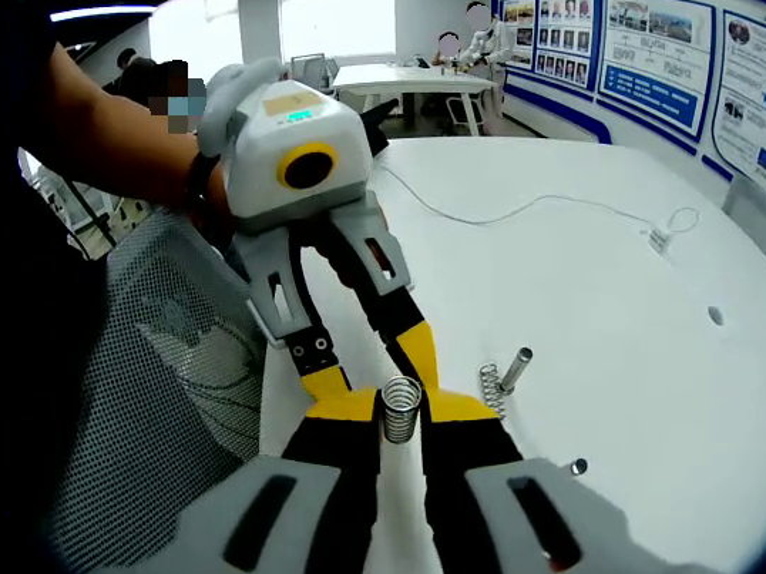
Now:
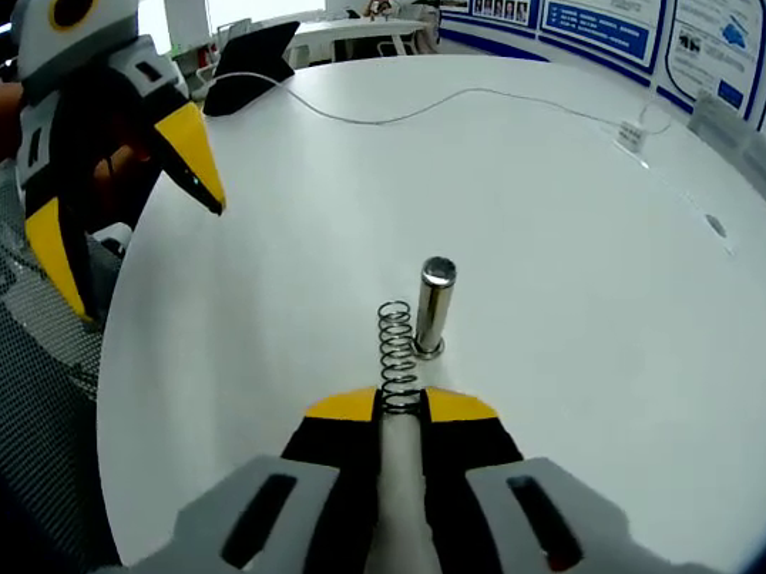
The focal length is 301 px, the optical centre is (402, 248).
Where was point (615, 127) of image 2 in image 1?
[650, 229]
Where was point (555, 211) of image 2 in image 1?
[588, 310]
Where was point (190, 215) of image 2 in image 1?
[336, 282]
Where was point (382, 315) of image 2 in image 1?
[482, 372]
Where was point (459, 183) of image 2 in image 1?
[529, 285]
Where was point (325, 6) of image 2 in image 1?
[395, 49]
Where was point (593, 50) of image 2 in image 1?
[645, 116]
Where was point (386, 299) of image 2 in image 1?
[484, 363]
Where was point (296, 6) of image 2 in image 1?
[368, 45]
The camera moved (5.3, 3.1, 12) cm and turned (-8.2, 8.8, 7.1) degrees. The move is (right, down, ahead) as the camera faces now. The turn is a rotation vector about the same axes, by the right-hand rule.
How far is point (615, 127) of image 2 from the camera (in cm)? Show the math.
Same point in image 1: (650, 229)
Lens distortion: too large to triangulate
Depth by eye: about 36.5 cm
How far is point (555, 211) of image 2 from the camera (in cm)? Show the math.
Same point in image 1: (588, 310)
Lens distortion: too large to triangulate
Depth by eye: about 20.7 cm
